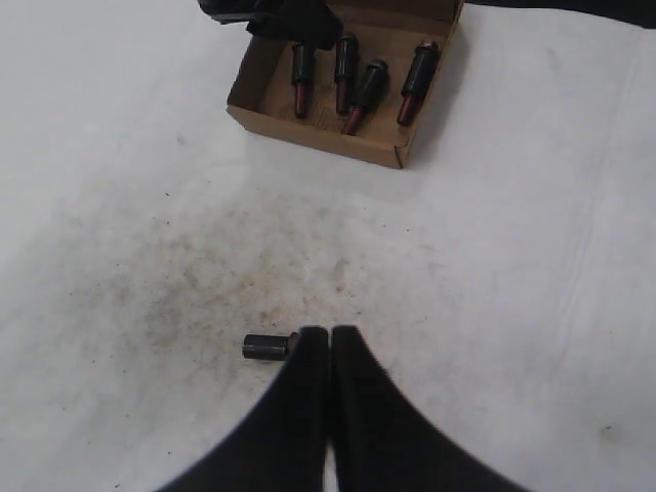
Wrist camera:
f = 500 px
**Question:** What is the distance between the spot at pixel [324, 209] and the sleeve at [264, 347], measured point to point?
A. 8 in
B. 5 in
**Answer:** B

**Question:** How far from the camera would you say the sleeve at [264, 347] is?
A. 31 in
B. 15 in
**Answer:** B

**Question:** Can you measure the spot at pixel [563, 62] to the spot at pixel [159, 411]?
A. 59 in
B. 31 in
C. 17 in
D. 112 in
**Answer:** C

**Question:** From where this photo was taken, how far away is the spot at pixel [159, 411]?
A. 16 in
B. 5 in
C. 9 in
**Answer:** A

